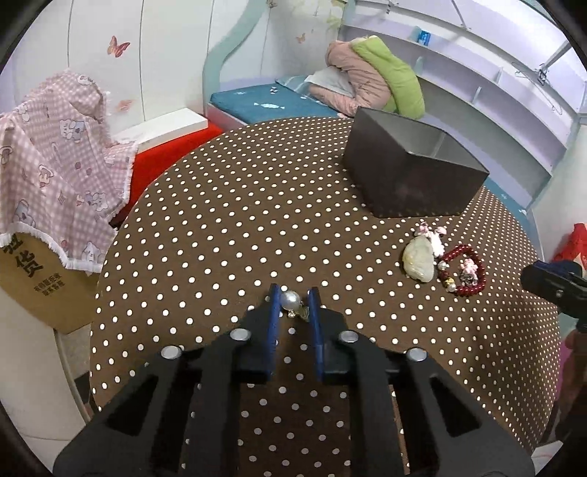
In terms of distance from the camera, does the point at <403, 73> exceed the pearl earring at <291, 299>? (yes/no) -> Yes
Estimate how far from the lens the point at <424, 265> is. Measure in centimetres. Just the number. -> 15.2
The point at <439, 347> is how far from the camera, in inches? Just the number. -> 4.7
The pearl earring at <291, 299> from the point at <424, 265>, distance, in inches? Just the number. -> 4.2
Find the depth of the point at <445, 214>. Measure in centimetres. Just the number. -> 21.2
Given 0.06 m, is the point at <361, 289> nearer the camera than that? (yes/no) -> No
